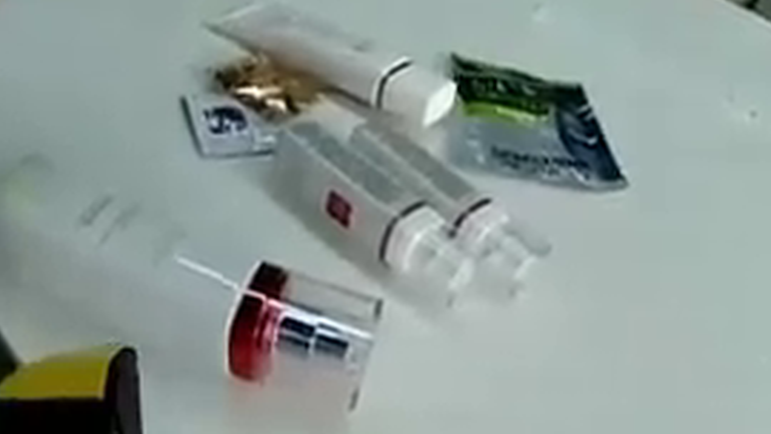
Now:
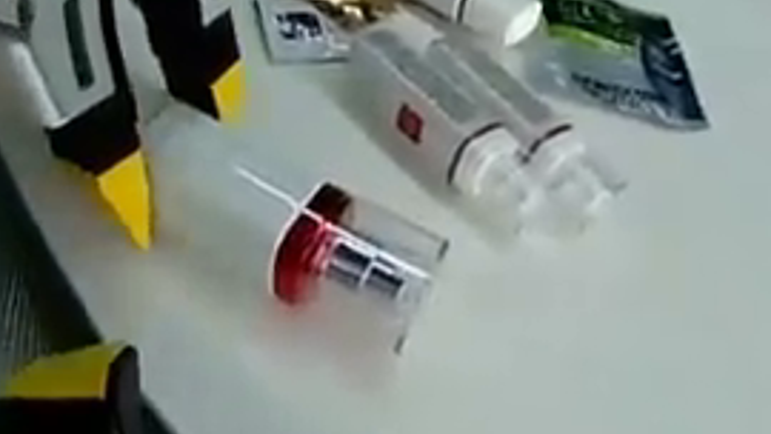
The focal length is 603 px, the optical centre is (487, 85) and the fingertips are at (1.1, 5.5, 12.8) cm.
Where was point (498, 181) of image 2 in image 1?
[427, 256]
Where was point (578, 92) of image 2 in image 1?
[497, 166]
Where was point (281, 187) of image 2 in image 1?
[222, 271]
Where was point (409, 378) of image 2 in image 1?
out of view
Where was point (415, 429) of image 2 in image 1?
out of view
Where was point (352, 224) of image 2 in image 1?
[292, 297]
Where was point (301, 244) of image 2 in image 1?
[249, 322]
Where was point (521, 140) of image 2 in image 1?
[445, 216]
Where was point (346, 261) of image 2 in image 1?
[293, 331]
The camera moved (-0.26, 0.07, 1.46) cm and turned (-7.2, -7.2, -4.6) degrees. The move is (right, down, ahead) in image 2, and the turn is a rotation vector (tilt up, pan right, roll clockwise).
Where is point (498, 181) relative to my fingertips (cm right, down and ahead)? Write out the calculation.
Same point in image 1: (427, 256)
Lens distortion: small
Corrected for the turn = (427, 256) rotated by (7.2, 7.2, 4.6) degrees = (493, 174)
Shift in y = 174 − 181 = -7 px, too small to triangulate
Estimated depth ≈ 25.3 cm
Right of the camera = (x − centre x) × depth ÷ focal length = (498 − 487) × 25.3 ÷ 603 = 0.5 cm
Down from the camera = (y − centre y) × depth ÷ focal length = (181 − 85) × 25.3 ÷ 603 = 4.0 cm
From the fingertips = (right, down, depth) − fingertips = (0.5, 4.0, 25.3) − (1.1, 5.5, 12.8) = (-0.6, -1.5, 12.5) cm
Between the fingers? no
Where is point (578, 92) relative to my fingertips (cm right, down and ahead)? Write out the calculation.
Same point in image 1: (497, 166)
Lens distortion: small
Corrected for the turn = (497, 166) rotated by (7.2, 7.2, 4.6) degrees = (569, 94)
Shift in x = 569 − 578 = -9 px, too small to triangulate
Estimated depth ≈ 35.8 cm
Right of the camera = (x − centre x) × depth ÷ focal length = (578 − 487) × 35.8 ÷ 603 = 5.4 cm
Down from the camera = (y − centre y) × depth ÷ focal length = (92 − 85) × 35.8 ÷ 603 = 0.4 cm
From the fingertips = (right, down, depth) − fingertips = (5.4, 0.4, 35.8) − (1.1, 5.5, 12.8) = (4.3, -5.1, 23.0) cm
Between the fingers? no
